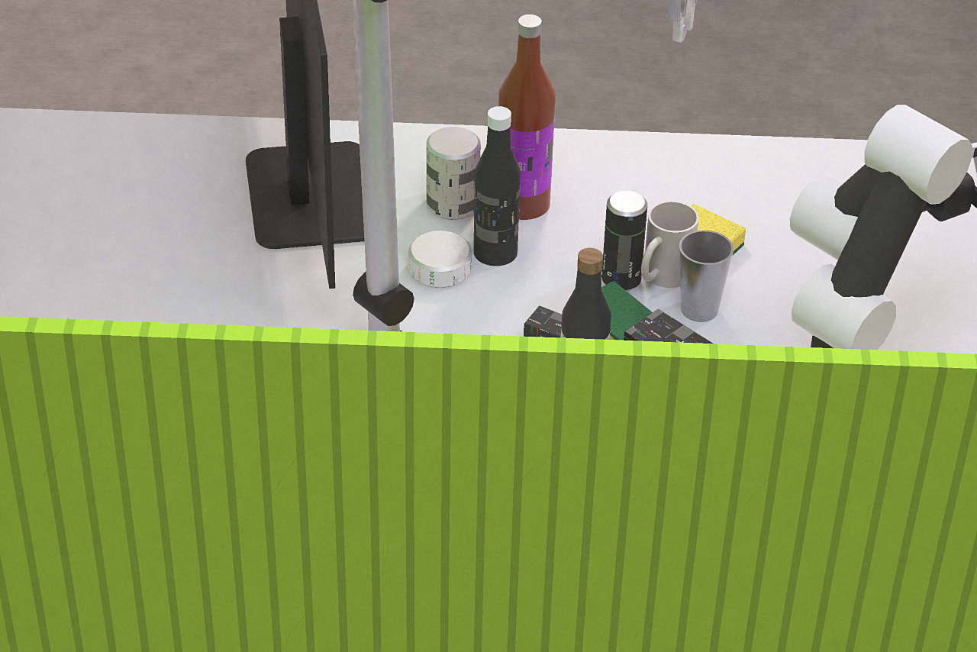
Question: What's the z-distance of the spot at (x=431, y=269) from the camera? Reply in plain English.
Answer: That's 9.5 feet.

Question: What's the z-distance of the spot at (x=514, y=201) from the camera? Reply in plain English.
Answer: That's 9.5 feet.

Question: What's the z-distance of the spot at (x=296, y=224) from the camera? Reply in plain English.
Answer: That's 9.9 feet.

